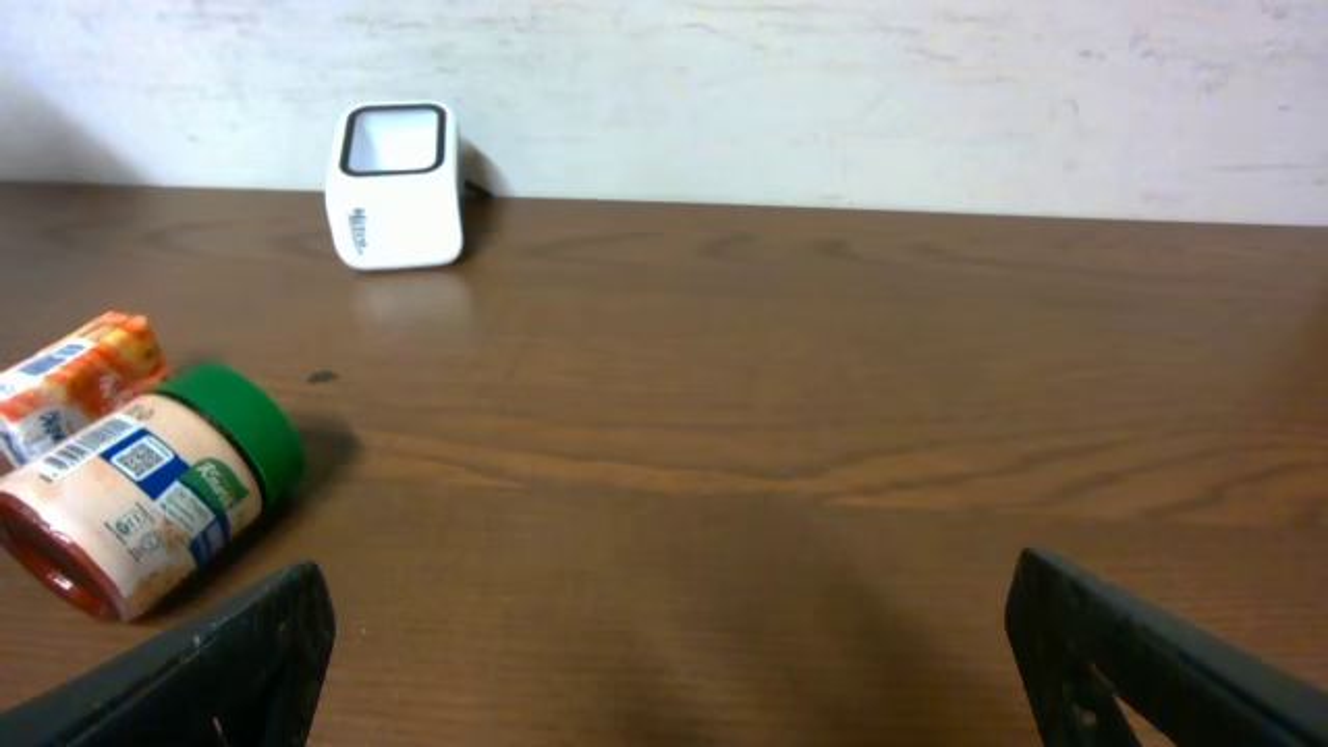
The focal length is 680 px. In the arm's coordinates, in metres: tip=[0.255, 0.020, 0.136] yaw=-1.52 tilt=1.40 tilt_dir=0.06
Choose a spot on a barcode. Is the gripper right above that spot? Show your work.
Barcode: at (113, 428)
Going straight down, the gripper lands: below the image
Gap right in the image ≈ -0.197 m
Gap up in the image ≈ 0.125 m
Image right, in the arm's axes = (cos(yaw), sin(yaw)) = (cos(-1.52), sin(-1.52)) = (0.051, -0.999)
Image up, in the arm's axes = (-sin(yaw), cos(yaw)) = (0.999, 0.051)
Move = gap right × image right + gap up × image up = -0.197 × (0.051, -0.999) + 0.125 × (0.999, 0.051) = (0.115, 0.203) m
Goal = tip + move = (0.255, 0.020) + (0.115, 0.203) = (0.370, 0.223) m
Distance to move = √(0.115² + 0.203²) = 0.233 m
Lined up (within 0.02 m)? 0.233 ≥ 0.02, so no
